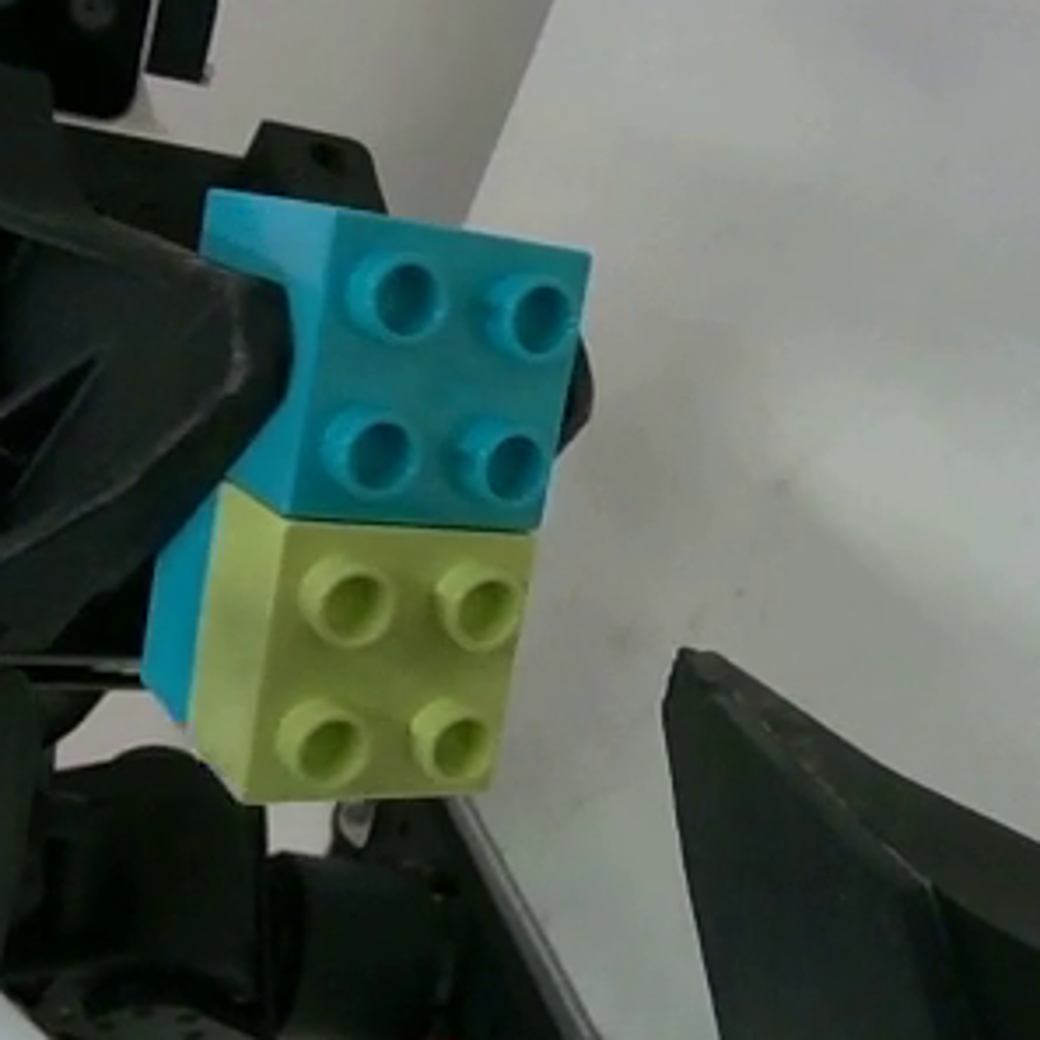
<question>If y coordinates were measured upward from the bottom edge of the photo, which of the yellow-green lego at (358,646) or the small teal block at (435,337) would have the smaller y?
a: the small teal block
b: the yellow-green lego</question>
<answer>b: the yellow-green lego</answer>
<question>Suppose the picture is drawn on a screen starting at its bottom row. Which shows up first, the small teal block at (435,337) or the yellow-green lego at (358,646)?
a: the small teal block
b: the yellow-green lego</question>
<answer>b: the yellow-green lego</answer>
